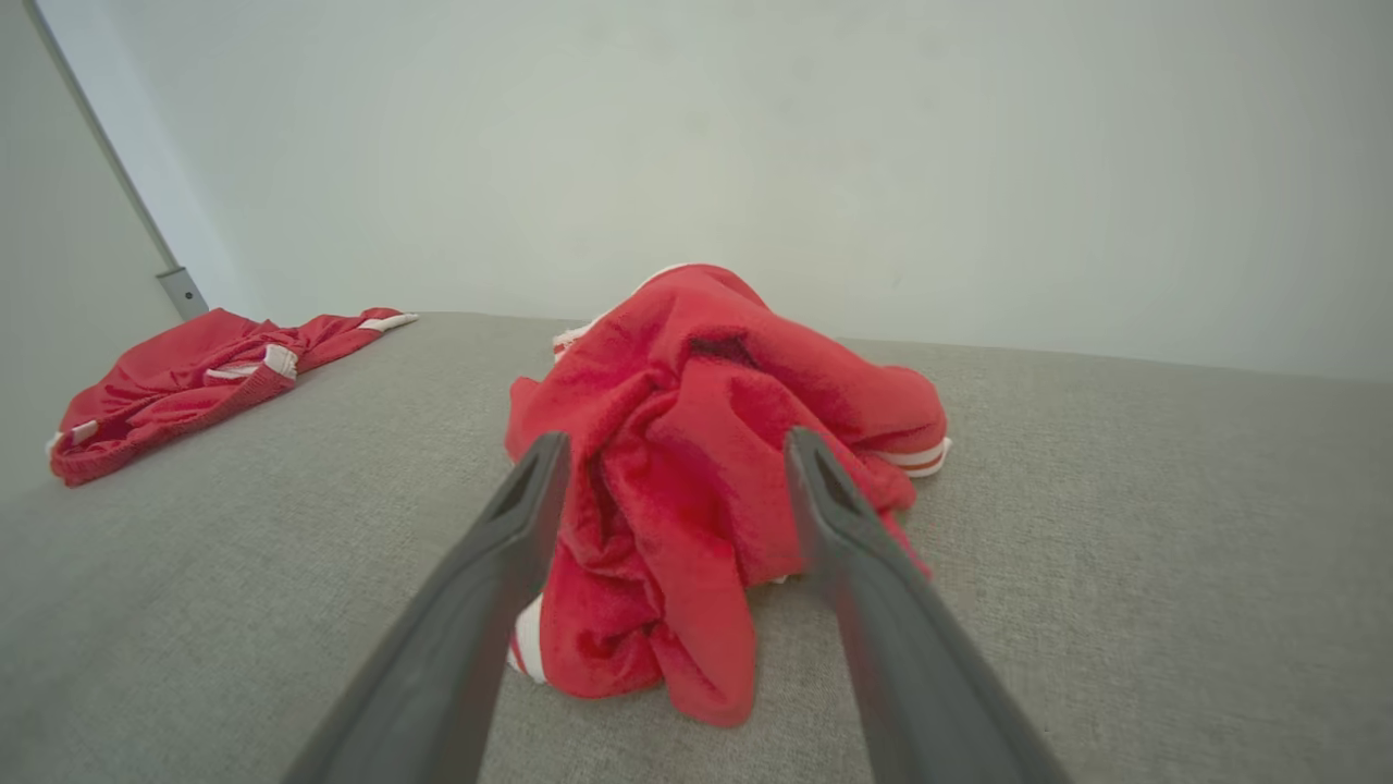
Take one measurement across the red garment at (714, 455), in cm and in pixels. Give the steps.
Real size ~ 13.2 cm
Endpoints: (585, 696), (788, 321)
Apparent size = sqrt((788 - 585)**2 + (696 - 321)**2) = 426 px
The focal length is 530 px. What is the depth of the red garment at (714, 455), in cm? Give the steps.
Depth = focal length * real size / apparent size = 530 * 13.2 / 426 = 16.4 cm
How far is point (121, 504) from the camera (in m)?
0.32
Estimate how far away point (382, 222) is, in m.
0.73
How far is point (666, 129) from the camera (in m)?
0.52
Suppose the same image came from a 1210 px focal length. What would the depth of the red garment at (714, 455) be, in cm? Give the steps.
Depth = focal length * real size / apparent size = 1210 * 13.2 / 426 = 37.5 cm
